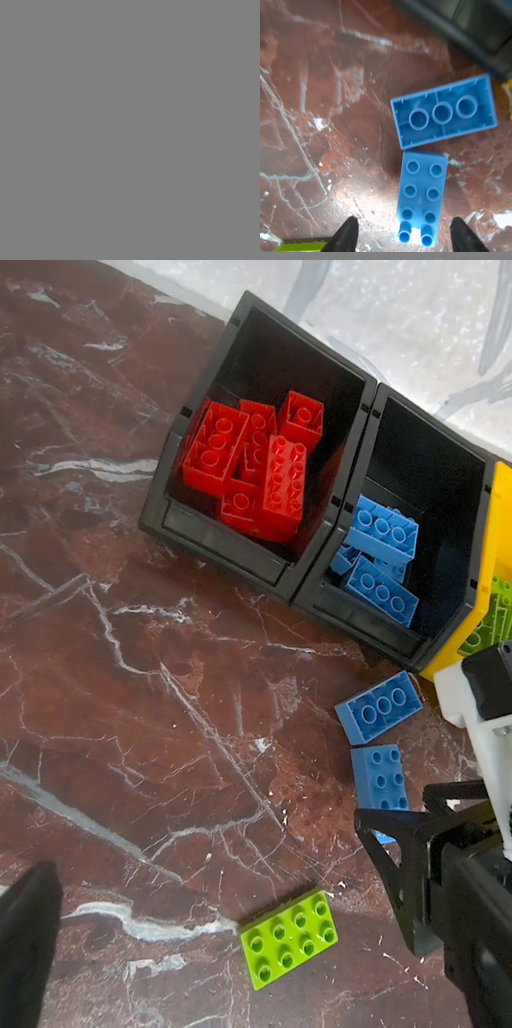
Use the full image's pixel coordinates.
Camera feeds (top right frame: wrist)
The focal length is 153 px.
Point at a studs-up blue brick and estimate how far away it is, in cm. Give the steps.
Position in the image: (422, 197)
Edge pixels: (398, 195), (442, 200)
Span in pixels = √((442 - 398)² + (200 - 195)²) = 44 px
Actual span ≈ 3.1 cm
Distance = focal length · actual span / span in pixels = 153 · 3.1 / 44 = 10.8 cm
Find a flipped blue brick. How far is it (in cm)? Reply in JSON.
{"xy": [443, 110], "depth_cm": 10.3}
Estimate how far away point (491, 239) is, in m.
0.129
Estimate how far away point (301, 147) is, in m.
0.132
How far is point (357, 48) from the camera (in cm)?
12.2
